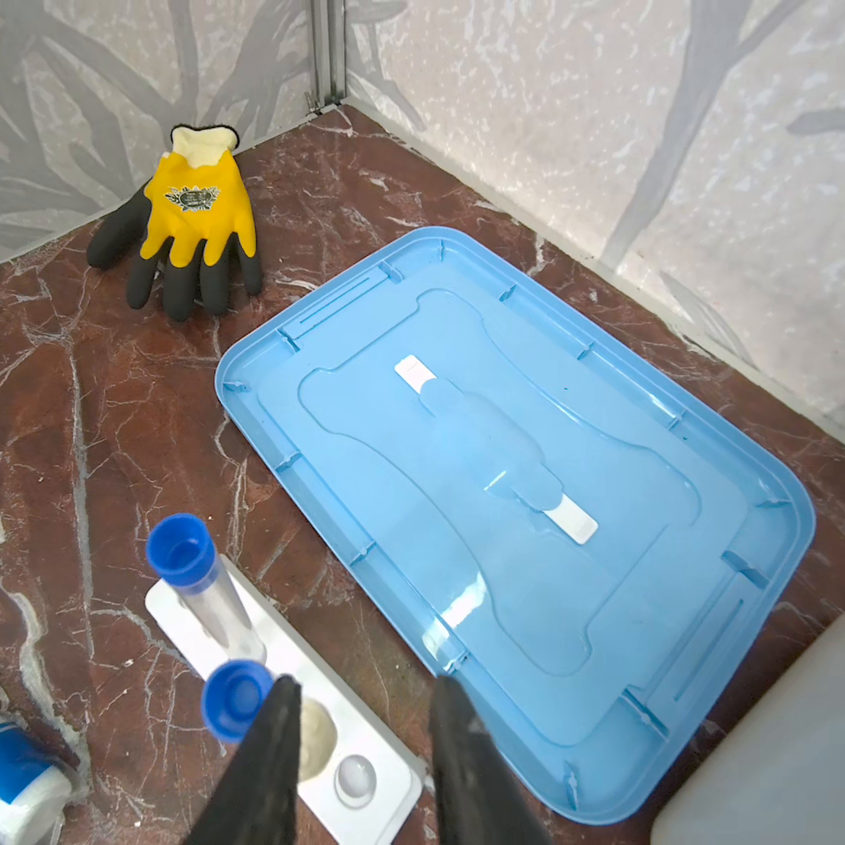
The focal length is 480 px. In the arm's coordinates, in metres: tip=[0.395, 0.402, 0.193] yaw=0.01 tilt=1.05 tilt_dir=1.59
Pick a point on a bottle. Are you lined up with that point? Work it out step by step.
Bottle: pixel (182, 553)
Where the gripper would land if lowered straight down: (358, 733)
Offset right in the picture ≈ -0.044 m
Offset up in the picture ≈ 0.032 m
Picture right, in the arm's axes = (cos(yaw), sin(yaw)) = (cos(0.01), sin(0.01)) = (1.000, 0.010)
Picture up, in the arm's axes = (-sin(yaw), cos(yaw)) = (-0.010, 1.000)
Move = offset right × picture right + offset up × picture up = -0.044 × (1.000, 0.010) + 0.032 × (-0.010, 1.000) = (-0.044, 0.032) m
Goal = tip + move = (0.395, 0.402) + (-0.044, 0.032) = (0.351, 0.434) m
Distance to move = √((-0.044)² + 0.032²) = 0.054 m
Lined up (within 0.02 m)? 0.054 ≥ 0.02, so no
